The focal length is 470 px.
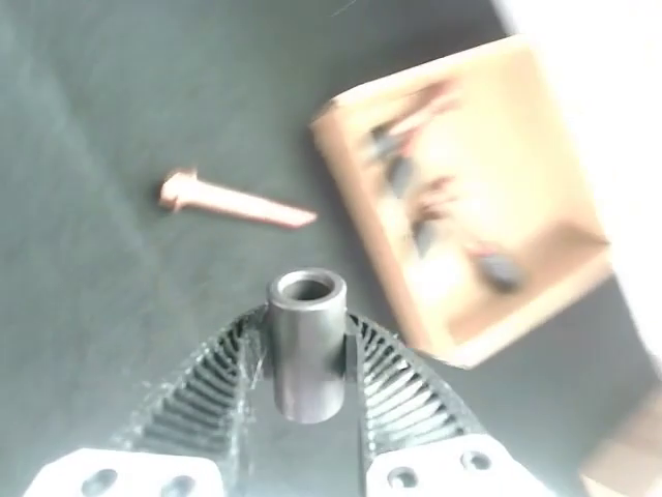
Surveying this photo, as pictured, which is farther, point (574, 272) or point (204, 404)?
point (574, 272)

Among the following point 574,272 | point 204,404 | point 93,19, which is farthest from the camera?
point 574,272

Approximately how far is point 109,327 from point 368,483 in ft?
0.644

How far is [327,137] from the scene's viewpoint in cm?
27.0

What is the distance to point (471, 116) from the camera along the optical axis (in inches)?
12.01

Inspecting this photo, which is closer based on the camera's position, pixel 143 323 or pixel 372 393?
pixel 372 393

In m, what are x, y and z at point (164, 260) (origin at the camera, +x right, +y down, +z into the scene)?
(-0.091, 0.006, 0.239)

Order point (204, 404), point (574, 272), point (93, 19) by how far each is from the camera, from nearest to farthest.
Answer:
point (204, 404)
point (93, 19)
point (574, 272)

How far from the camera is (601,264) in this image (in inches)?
12.09

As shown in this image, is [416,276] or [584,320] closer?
[416,276]

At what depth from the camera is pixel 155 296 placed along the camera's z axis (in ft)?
0.781

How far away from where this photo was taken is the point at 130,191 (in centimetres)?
23.2

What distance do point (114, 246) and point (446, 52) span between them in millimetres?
232

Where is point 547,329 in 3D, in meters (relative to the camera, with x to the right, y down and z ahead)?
(0.149, 0.059, 0.341)

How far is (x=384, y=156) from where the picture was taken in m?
0.283

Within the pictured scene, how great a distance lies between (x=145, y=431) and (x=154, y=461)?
0.036 ft

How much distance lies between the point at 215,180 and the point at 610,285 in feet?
1.005

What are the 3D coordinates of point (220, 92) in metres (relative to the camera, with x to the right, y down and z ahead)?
(-0.064, -0.082, 0.246)

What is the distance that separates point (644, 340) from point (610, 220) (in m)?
0.129

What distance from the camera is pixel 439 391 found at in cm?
9.6

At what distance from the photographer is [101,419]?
0.231m

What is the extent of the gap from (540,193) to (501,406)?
15.2 centimetres

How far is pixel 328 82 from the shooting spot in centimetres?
26.9
